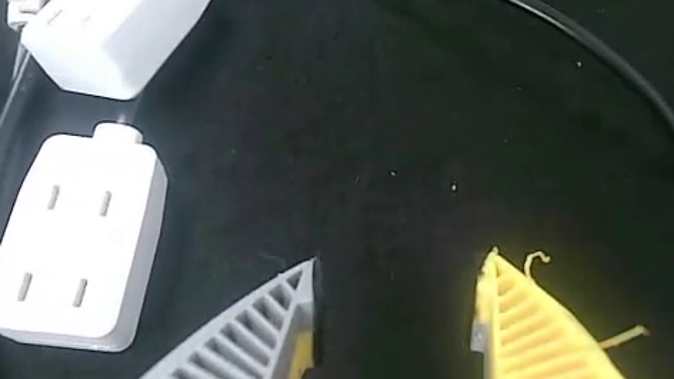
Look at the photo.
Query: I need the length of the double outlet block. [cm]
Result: Approximately 5.5 centimeters.
